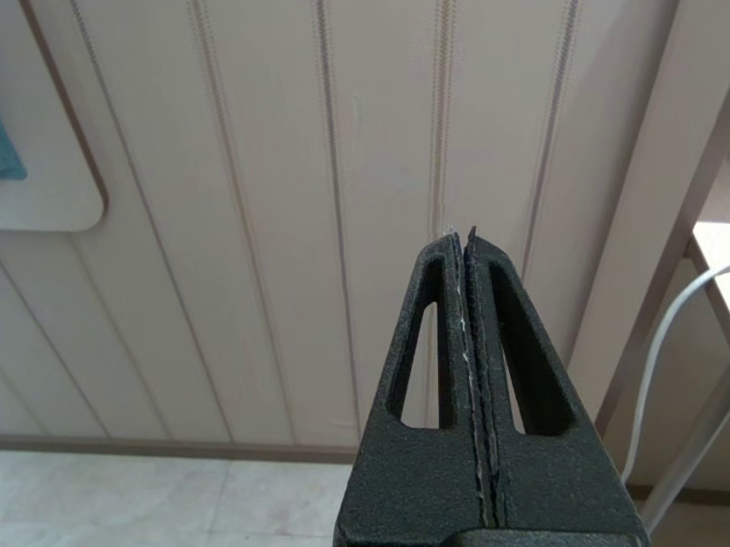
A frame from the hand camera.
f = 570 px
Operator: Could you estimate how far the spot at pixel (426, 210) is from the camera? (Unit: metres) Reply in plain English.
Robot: The depth of the spot at pixel (426, 210) is 0.622 m.
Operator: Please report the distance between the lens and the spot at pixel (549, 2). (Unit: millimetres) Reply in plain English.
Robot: The spot at pixel (549, 2) lies at roughly 462 mm from the camera.
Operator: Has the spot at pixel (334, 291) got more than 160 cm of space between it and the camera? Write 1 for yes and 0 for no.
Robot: 0
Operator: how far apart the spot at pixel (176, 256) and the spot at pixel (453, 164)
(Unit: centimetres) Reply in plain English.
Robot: The spot at pixel (176, 256) and the spot at pixel (453, 164) sit about 35.7 cm from each other.
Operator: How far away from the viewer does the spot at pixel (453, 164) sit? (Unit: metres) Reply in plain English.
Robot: The spot at pixel (453, 164) sits 0.578 m from the camera.
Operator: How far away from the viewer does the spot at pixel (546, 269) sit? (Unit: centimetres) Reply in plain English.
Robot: Along the camera's viewing axis, the spot at pixel (546, 269) is 66.3 cm out.
